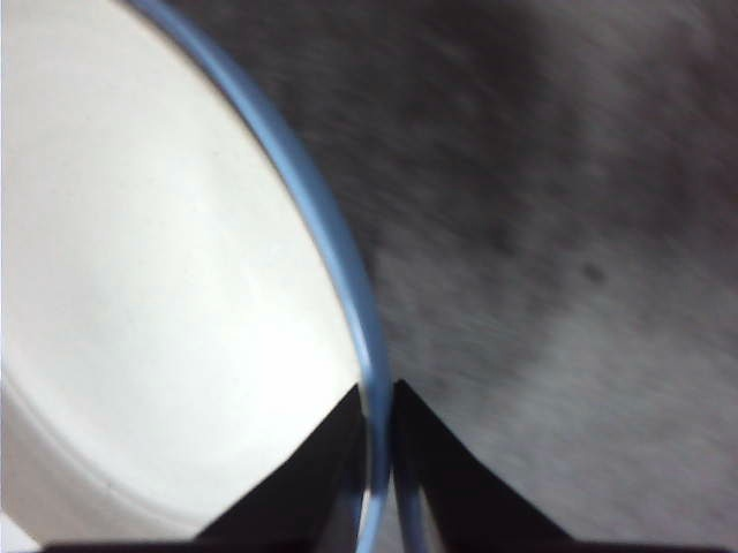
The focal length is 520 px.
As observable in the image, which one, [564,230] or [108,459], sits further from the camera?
[108,459]

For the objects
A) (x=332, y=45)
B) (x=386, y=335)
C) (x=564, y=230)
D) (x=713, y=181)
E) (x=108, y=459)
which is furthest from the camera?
(x=108, y=459)

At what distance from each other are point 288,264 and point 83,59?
7.4 centimetres

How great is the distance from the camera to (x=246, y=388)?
16.0cm

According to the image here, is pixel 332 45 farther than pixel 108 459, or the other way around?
pixel 108 459

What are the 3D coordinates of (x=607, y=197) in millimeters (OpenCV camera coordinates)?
(57, -19, 130)

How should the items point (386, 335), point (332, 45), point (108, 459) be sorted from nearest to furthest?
point (332, 45) < point (386, 335) < point (108, 459)

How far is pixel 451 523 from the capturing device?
0.227 ft

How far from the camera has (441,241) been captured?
0.520ft

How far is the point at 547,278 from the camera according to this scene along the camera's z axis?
144 mm

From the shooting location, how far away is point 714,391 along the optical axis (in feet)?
0.43

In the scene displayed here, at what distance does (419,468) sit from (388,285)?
3.69 inches

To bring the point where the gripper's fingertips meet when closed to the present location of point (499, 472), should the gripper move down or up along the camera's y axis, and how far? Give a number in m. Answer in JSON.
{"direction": "down", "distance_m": 0.036}

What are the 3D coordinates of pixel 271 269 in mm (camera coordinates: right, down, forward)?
(-29, -2, 139)

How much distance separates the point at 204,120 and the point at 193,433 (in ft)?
0.35

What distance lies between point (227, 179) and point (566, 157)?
86mm

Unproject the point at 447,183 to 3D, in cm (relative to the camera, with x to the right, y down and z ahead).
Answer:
(2.0, -2.7, 15.2)

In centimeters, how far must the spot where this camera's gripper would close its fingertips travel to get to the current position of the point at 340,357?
1.9

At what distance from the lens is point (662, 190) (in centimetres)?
12.3

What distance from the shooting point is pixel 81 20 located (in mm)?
126

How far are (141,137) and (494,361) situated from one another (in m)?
0.12

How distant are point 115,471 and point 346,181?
0.475 ft

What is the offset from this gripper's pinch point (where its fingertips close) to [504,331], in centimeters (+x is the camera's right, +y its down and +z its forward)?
(3.7, -1.3, 3.3)

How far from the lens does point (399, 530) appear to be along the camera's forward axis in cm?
20.0

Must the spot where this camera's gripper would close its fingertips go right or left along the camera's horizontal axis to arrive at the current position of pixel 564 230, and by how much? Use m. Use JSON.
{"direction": "right", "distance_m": 0.048}

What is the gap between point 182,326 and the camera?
16.3 centimetres

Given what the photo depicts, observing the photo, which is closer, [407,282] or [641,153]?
[641,153]
